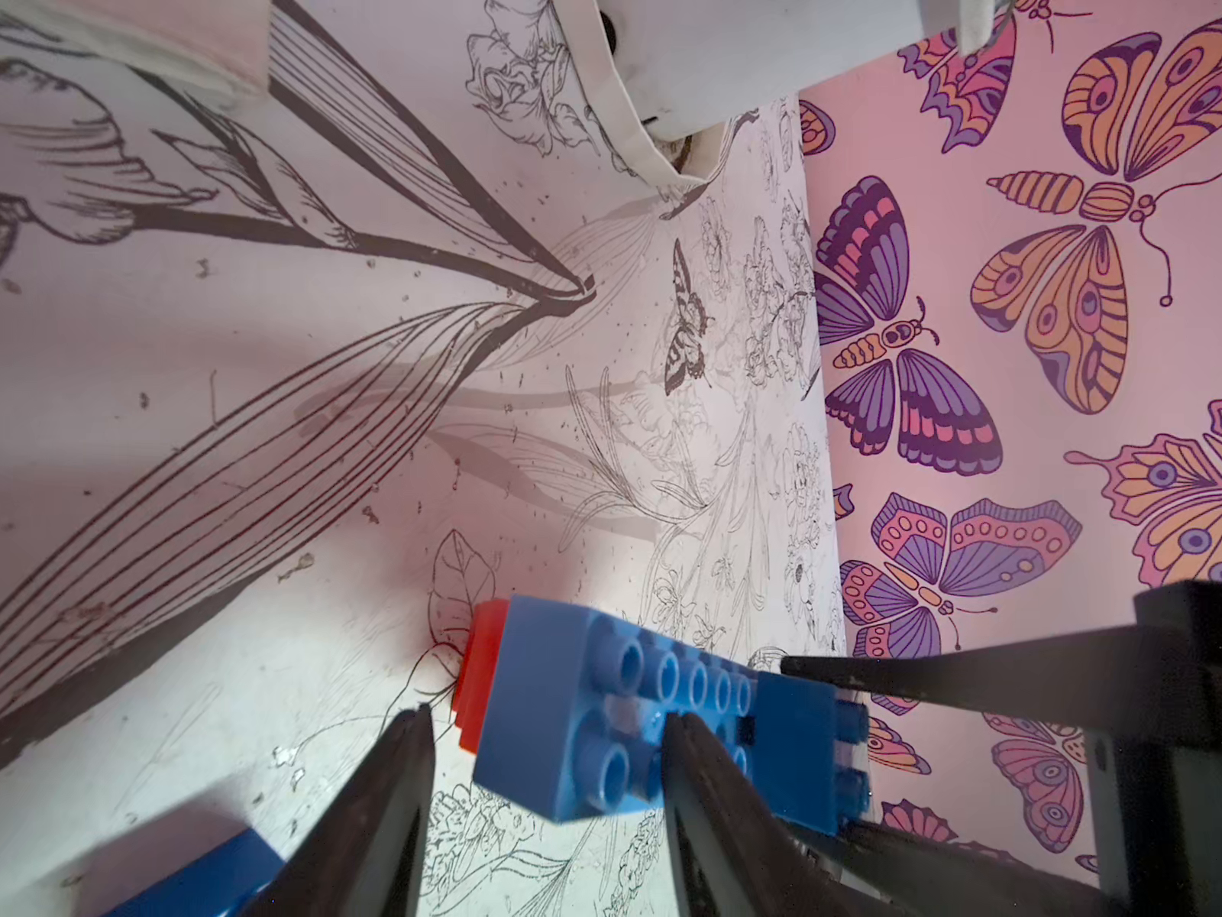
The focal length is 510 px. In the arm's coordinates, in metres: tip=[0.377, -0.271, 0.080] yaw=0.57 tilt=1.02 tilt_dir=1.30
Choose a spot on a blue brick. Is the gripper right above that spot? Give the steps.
Blue brick: at (816, 794)
Spot straight below the gripper: (552, 741)
Gap right in the image ~ 0.069 m
Gap up in the image ~ -0.025 m
Image right, in the arm's axes = (cos(yaw), sin(yaw)) = (cos(0.57), sin(0.57)) = (0.842, 0.540)
Image up, in the arm's axes = (-sin(yaw), cos(yaw)) = (-0.540, 0.842)
Move = gap right * image right + gap up * image up = 0.069 * (0.842, 0.540) + (-0.025) * (-0.540, 0.842) = (0.072, 0.016) m
New position = tip + move = (0.377, -0.271) + (0.072, 0.016) = (0.449, -0.255) m
Length of the move = sqrt(0.072**2 + 0.016**2) = 0.074 m
Lined up (within 0.02 m)? 0.074 >= 0.02, so no
